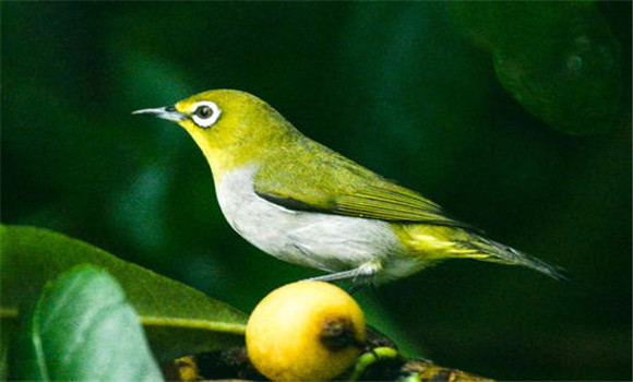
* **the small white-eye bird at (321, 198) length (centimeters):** 11.0
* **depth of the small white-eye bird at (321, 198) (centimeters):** 31.7
